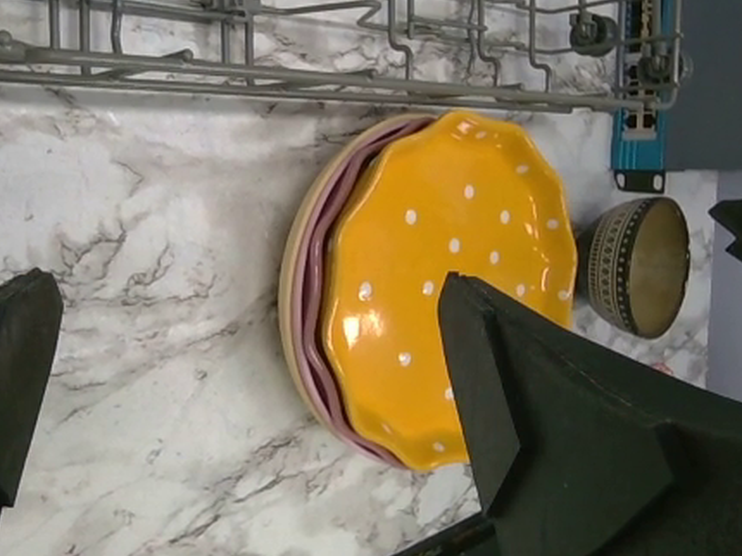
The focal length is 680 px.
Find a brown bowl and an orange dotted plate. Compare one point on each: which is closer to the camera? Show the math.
Brown bowl: at (635, 252), depth: about 50.1 cm
Orange dotted plate: at (463, 197), depth: about 38.4 cm
Compare the depths: 38.4 < 50.1
Closer to the camera: orange dotted plate
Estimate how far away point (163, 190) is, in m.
0.32
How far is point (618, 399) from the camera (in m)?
0.08
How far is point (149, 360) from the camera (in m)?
0.32
